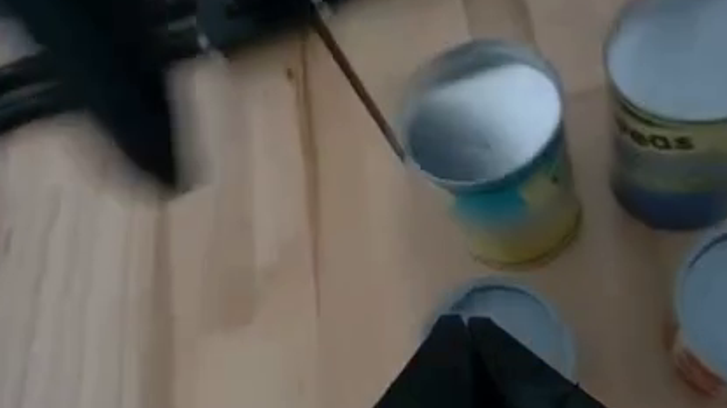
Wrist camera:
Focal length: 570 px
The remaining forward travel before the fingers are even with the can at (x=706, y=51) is 12.0 centimetres.
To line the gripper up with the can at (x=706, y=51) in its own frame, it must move 5.4 centimetres up.
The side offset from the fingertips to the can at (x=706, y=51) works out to 9.1 centimetres right.
